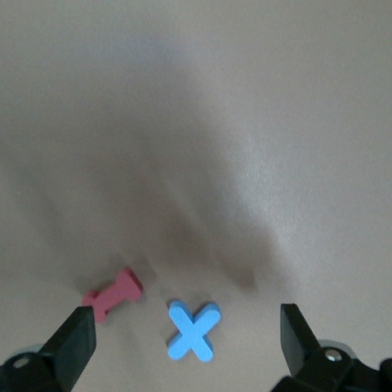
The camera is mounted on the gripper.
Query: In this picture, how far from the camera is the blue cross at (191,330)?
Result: Around 175 millimetres.
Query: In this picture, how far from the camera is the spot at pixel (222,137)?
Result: Around 172 millimetres.
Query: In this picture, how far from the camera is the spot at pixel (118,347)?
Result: Around 183 millimetres.
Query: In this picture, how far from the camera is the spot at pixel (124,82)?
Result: Around 168 millimetres.
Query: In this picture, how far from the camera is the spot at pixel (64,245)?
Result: Around 177 millimetres.
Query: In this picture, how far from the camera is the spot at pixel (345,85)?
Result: Around 170 millimetres.
